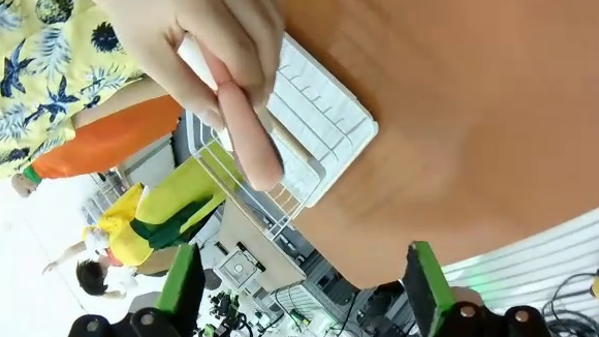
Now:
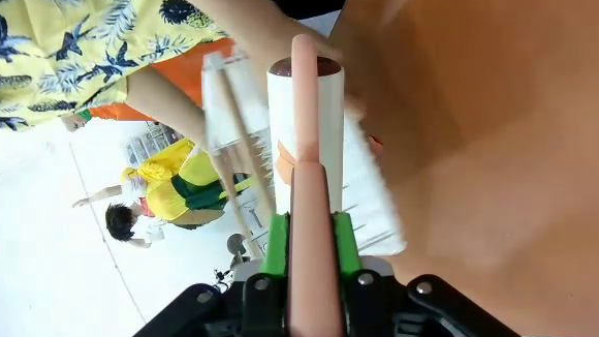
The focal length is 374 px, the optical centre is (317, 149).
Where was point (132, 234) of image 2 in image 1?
[106, 287]
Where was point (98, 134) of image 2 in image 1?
[51, 197]
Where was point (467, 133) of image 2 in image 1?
[380, 70]
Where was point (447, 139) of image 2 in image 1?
[365, 81]
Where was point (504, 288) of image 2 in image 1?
[459, 208]
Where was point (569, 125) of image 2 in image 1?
[461, 27]
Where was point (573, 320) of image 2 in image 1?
[533, 213]
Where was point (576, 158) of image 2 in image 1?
[477, 54]
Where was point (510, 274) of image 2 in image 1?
[459, 190]
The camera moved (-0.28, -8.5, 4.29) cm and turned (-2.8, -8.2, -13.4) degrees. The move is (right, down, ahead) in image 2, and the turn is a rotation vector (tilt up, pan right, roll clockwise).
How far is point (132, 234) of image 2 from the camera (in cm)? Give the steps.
Same point in image 1: (106, 287)
Lens distortion: too large to triangulate
Depth by eye: about 219.3 cm
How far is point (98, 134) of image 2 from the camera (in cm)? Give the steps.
Same point in image 1: (51, 197)
Lens distortion: too large to triangulate
Depth by eye: about 439.1 cm
